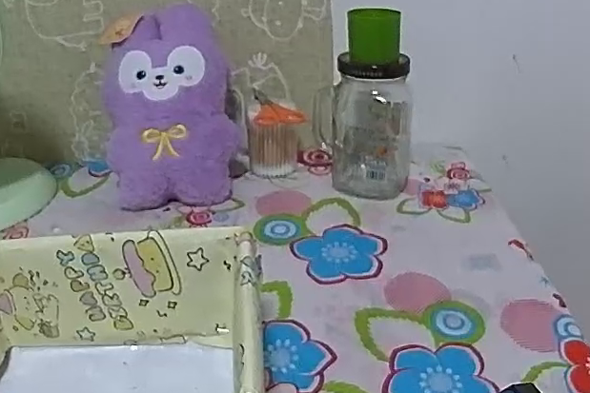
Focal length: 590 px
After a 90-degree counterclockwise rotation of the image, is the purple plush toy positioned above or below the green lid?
below
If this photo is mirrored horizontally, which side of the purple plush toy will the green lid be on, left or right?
left
